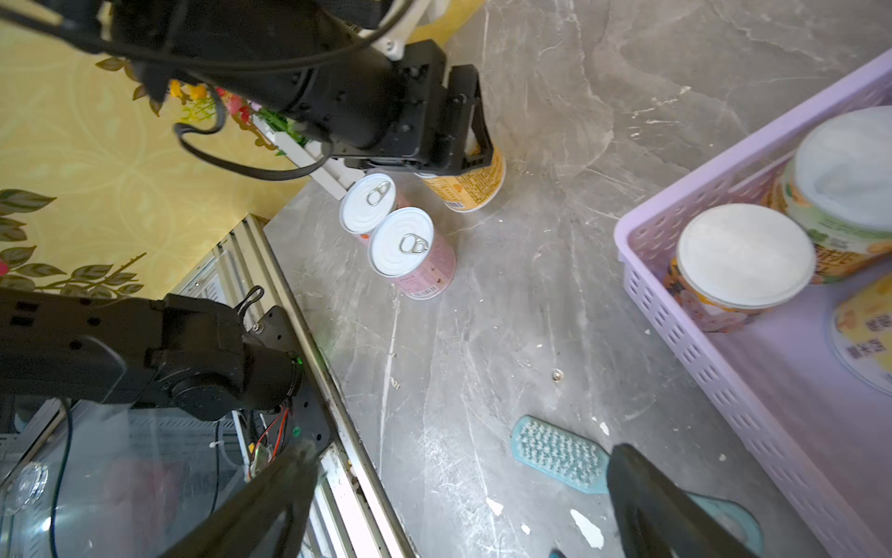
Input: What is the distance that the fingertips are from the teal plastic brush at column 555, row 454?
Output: 7.4 inches
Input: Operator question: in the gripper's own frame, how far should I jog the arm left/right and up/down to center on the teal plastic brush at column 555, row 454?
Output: 3.1 inches to the right, 5.3 inches down
